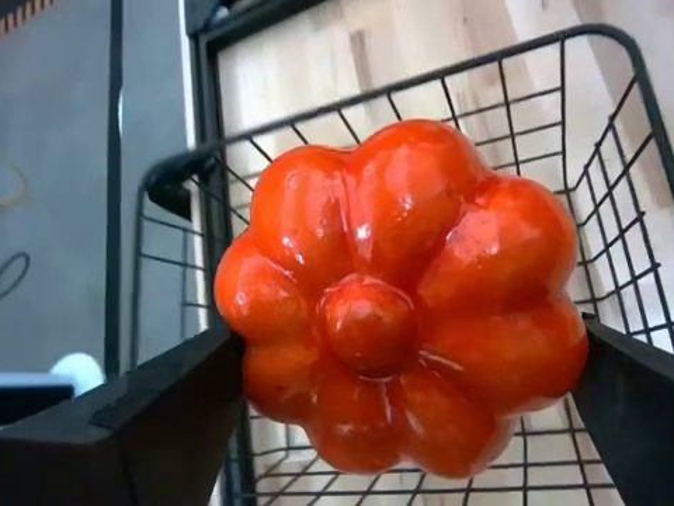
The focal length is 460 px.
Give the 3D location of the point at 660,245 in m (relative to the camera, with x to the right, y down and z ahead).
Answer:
(0.202, -0.005, 0.269)

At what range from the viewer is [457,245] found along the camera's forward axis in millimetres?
83

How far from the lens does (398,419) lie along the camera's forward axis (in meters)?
0.09

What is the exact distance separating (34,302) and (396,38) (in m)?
2.01

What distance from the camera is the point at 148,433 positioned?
6.6cm

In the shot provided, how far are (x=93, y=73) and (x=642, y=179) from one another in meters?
2.35

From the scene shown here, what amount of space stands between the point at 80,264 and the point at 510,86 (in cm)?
188.8

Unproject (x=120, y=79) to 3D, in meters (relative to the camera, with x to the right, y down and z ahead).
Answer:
(-0.931, -0.748, 2.021)

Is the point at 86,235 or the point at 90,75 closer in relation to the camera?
the point at 86,235

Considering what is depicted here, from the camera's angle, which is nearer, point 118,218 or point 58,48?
point 118,218

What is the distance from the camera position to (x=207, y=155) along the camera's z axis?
0.41 metres

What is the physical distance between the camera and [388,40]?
1.284 ft

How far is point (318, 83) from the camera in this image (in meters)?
0.41

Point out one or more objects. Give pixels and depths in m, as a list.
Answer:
- ribbed red tomato (398, 288): 0.086 m

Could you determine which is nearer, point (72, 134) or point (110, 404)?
point (110, 404)

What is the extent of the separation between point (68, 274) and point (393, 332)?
6.797ft

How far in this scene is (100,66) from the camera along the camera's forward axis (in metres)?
2.10

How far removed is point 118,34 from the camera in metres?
2.10
